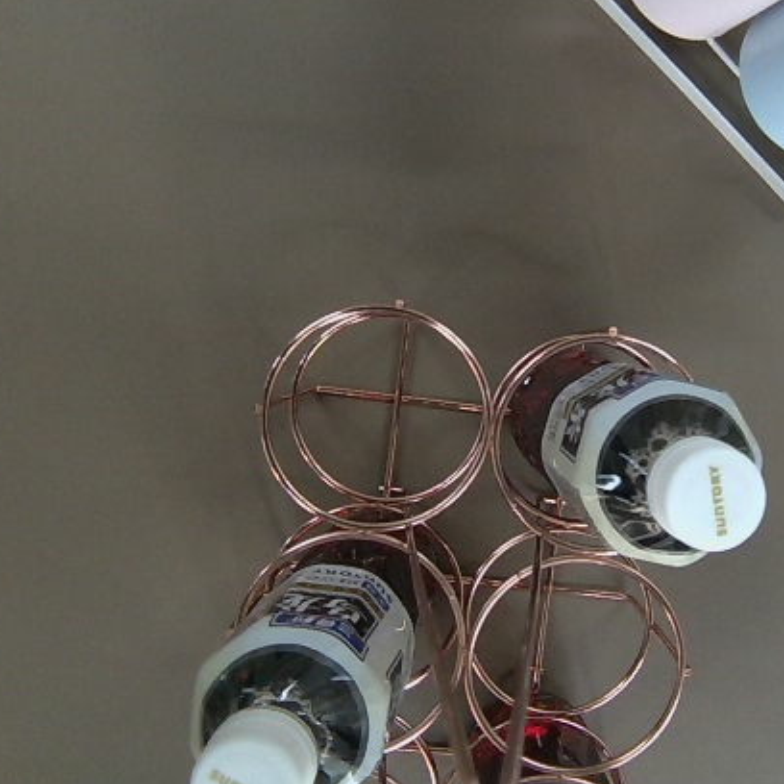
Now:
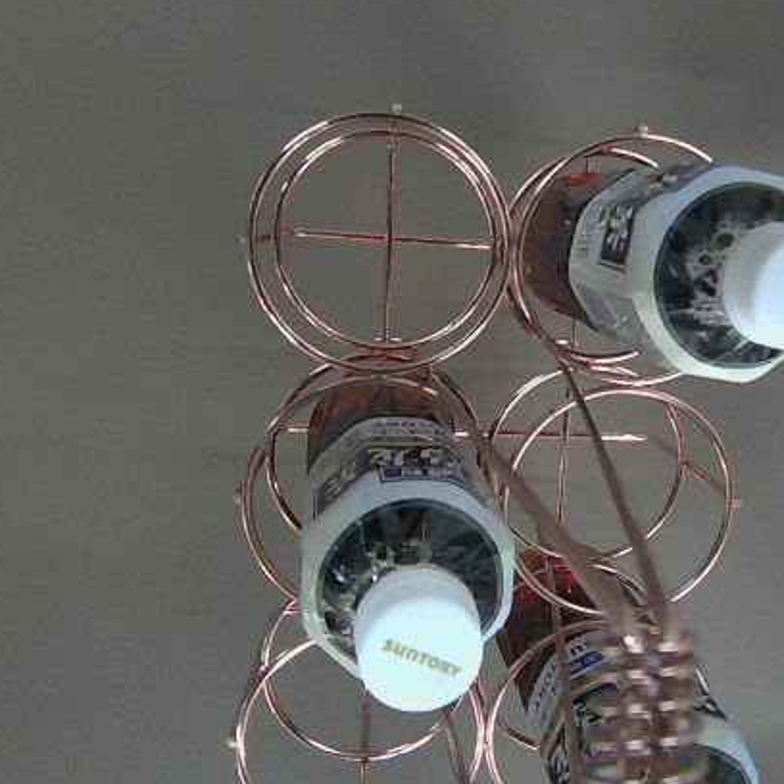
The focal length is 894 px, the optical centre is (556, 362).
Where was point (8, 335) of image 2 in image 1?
out of view
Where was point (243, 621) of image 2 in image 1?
out of view
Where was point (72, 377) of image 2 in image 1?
out of view
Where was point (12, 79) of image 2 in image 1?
out of view
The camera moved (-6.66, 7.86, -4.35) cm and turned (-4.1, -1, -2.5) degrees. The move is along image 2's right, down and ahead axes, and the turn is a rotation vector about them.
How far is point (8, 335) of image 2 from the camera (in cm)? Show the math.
Same point in image 1: out of view, so can't triangulate
Depth by eye ≈ 46.7 cm
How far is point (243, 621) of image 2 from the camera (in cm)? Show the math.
Same point in image 1: out of view, so can't triangulate
Depth by eye ≈ 49.4 cm
